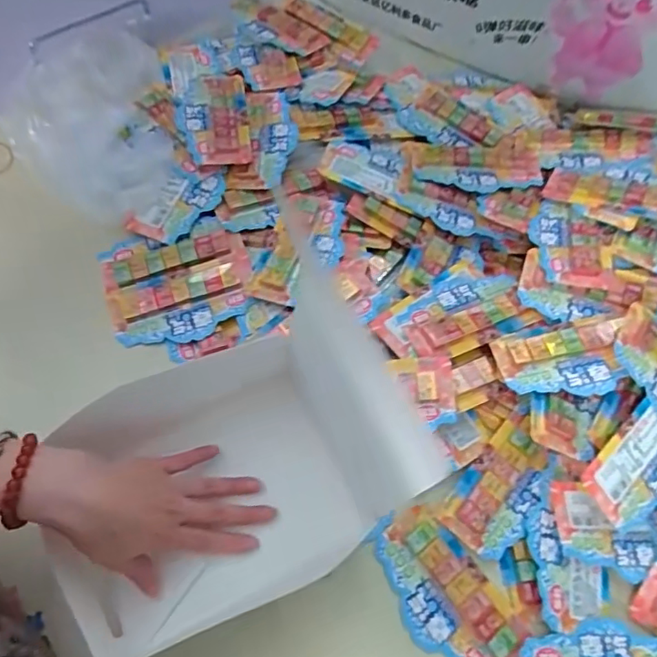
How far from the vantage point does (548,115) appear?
27.01 inches

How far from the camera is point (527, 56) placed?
686 mm

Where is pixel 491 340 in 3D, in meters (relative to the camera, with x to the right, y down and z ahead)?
(0.158, 0.012, 0.526)

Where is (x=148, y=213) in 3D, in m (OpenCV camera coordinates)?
(-0.193, -0.123, 0.579)

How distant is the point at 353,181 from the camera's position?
0.600 meters

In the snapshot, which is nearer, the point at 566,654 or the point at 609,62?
the point at 566,654

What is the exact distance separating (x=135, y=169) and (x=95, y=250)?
0.098 m

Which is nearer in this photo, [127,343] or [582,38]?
[127,343]

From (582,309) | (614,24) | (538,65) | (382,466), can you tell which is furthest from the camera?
(538,65)

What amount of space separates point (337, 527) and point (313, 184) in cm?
37.0

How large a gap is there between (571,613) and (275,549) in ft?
0.825

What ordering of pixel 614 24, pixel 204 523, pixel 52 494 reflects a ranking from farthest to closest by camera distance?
1. pixel 614 24
2. pixel 204 523
3. pixel 52 494

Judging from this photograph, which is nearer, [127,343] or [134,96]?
[127,343]

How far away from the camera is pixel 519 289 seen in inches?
21.59

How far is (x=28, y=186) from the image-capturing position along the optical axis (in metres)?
0.600

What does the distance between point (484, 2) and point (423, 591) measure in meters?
0.645

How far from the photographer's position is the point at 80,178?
1.949 ft

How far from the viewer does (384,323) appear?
20.56 inches

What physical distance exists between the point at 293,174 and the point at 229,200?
80mm

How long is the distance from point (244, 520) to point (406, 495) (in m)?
0.144

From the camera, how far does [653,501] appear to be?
1.536 feet

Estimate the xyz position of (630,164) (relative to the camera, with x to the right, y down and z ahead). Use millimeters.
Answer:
(330, -179, 590)

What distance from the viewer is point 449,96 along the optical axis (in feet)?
2.246
